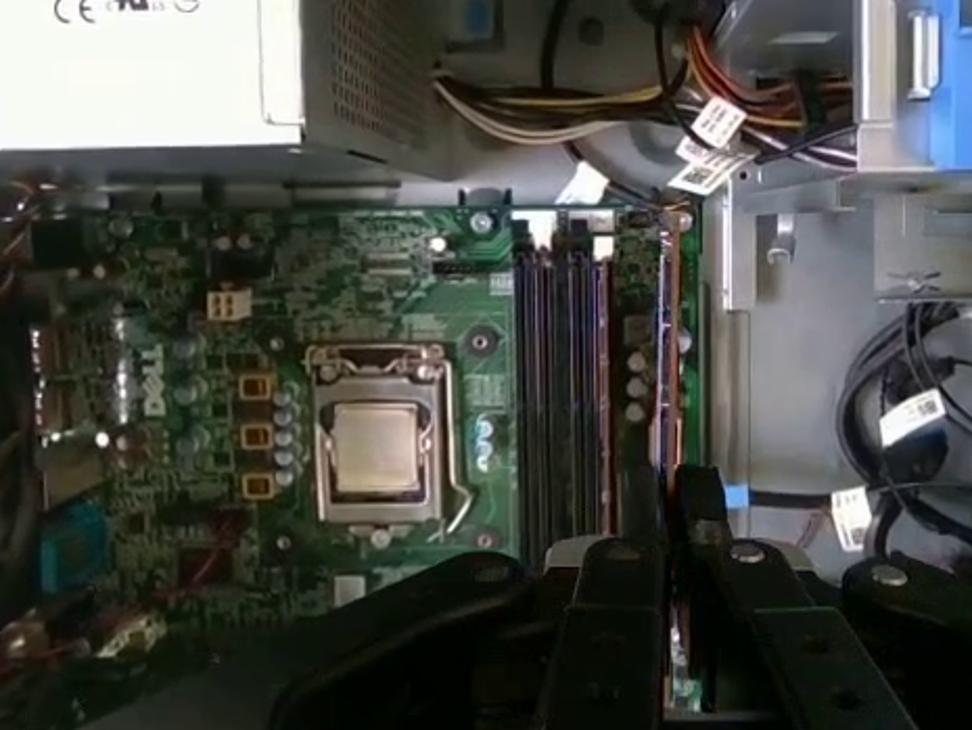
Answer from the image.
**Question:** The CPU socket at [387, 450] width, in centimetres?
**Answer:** 5.0

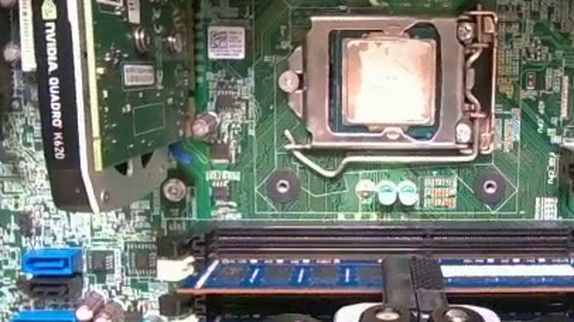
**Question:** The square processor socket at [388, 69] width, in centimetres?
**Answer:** 3.2

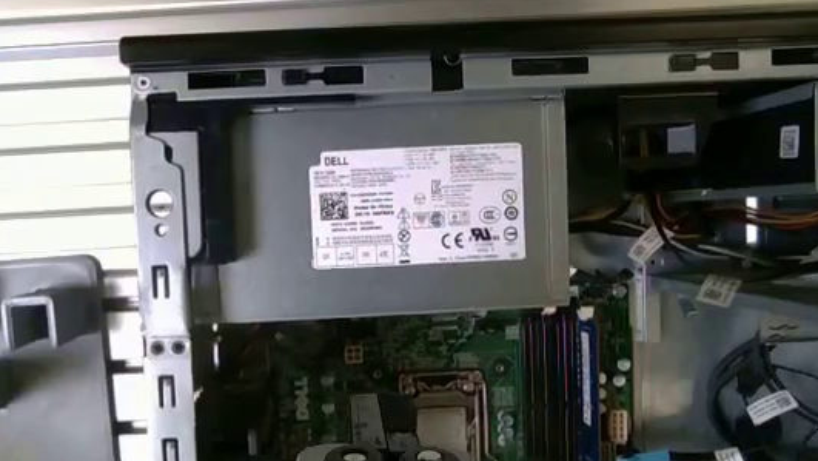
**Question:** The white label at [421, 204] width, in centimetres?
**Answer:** 4.3

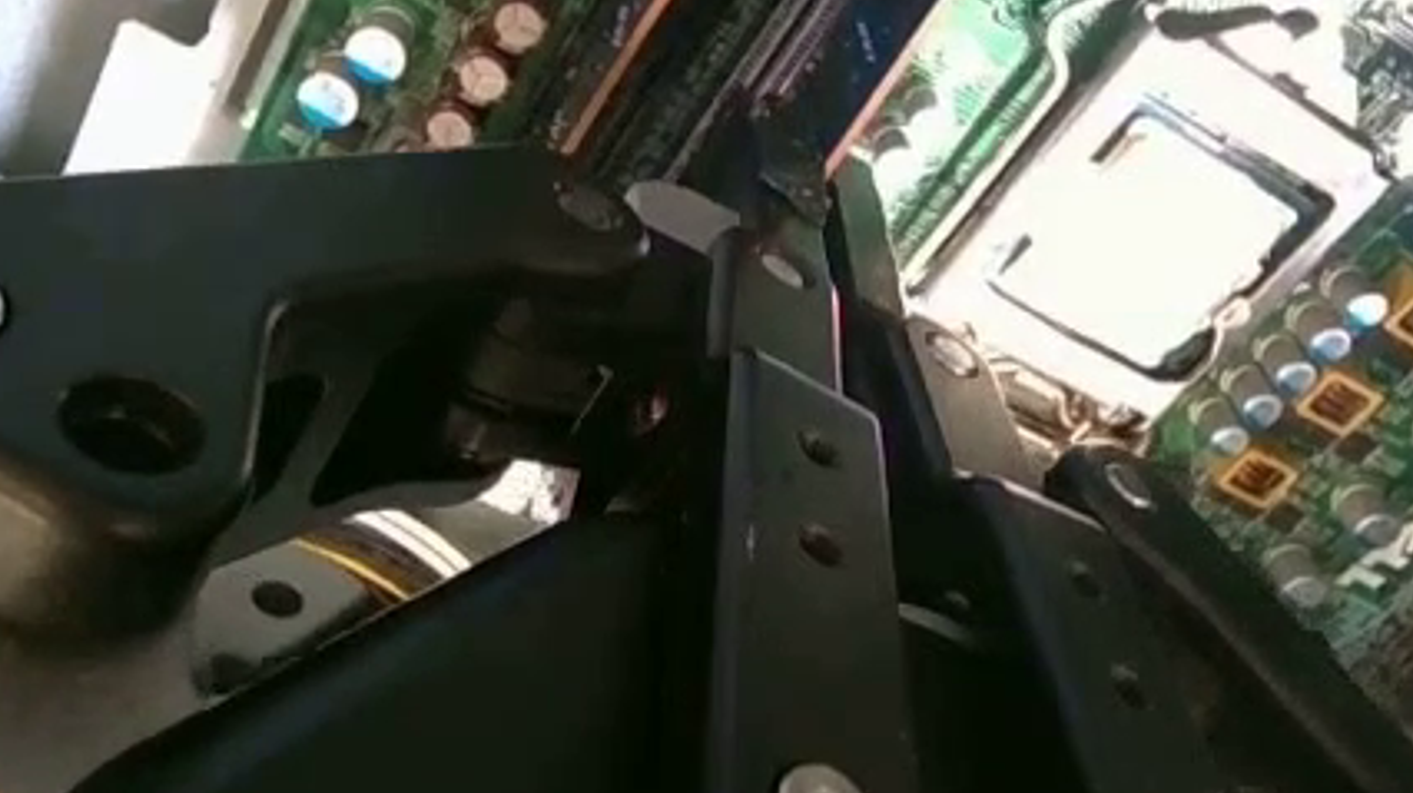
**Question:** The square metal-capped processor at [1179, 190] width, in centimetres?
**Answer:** 5.5

